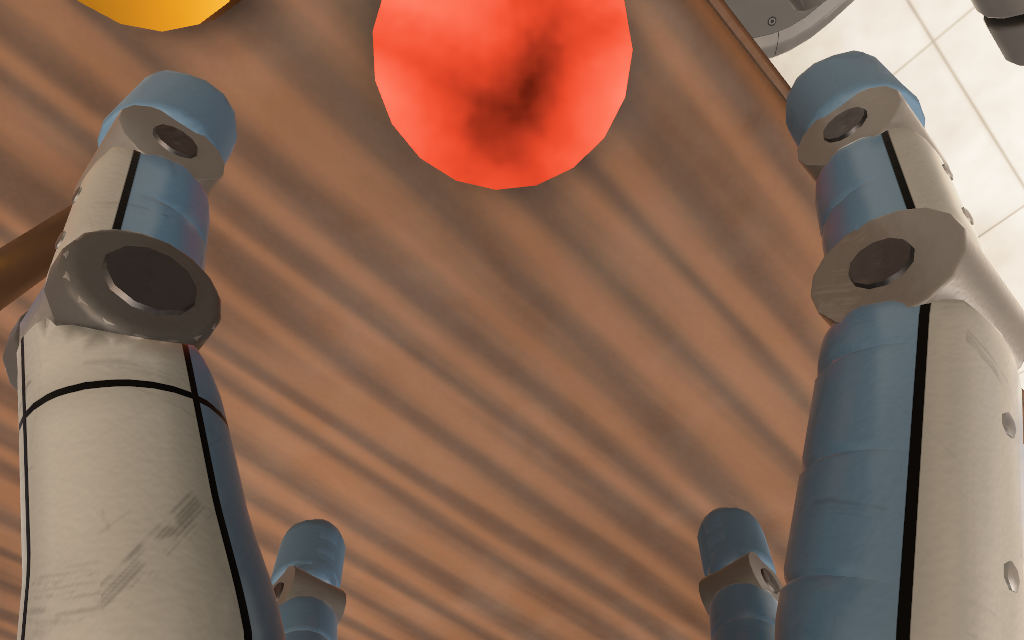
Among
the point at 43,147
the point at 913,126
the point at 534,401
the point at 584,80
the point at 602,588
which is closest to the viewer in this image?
the point at 913,126

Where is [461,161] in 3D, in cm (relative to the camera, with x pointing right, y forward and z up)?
(-1.5, 17.9, 4.6)

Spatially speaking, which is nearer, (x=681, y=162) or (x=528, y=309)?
(x=681, y=162)

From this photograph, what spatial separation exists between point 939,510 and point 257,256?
20.4cm

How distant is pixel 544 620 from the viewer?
1.048 ft

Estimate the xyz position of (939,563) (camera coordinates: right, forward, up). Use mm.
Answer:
(30, 42, -17)

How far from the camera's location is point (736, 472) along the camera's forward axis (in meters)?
0.264

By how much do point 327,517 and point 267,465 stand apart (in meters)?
0.038

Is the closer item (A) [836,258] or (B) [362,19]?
(A) [836,258]

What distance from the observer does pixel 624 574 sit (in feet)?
0.984

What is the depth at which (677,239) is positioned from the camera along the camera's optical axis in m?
0.205

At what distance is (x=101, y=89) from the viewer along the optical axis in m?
0.178

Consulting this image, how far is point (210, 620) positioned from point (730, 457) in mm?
247

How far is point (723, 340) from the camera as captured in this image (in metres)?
0.227

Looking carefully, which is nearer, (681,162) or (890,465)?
(890,465)

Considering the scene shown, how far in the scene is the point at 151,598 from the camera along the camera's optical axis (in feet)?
0.139

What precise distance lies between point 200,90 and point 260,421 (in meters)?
0.181

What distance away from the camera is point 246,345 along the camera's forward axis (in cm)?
22.6

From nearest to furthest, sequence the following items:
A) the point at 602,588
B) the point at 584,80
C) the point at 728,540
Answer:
the point at 728,540 → the point at 584,80 → the point at 602,588

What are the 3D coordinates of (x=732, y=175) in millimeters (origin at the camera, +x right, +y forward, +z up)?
(70, 194, 46)

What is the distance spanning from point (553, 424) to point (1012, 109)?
101.7 centimetres

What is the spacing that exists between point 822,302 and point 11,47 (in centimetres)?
21.8

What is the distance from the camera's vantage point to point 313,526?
0.148m
